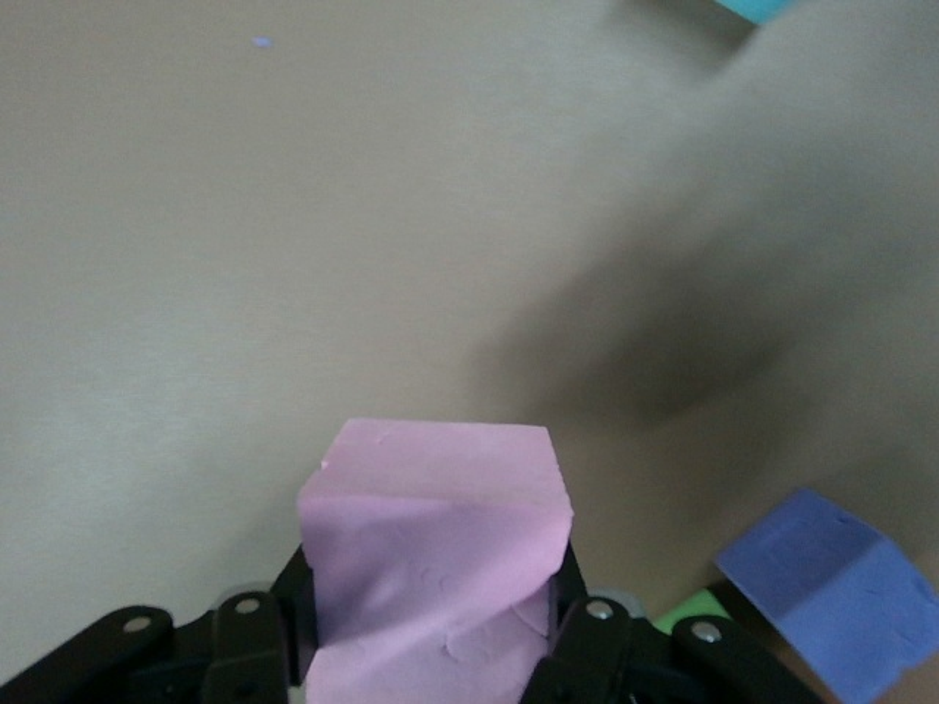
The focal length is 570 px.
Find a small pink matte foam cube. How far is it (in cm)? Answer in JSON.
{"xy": [435, 524], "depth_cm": 12.6}
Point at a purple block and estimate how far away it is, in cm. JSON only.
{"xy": [829, 580], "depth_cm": 23.8}
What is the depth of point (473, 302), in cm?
27.4
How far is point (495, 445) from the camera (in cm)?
16.2
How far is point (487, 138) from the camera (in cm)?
26.3
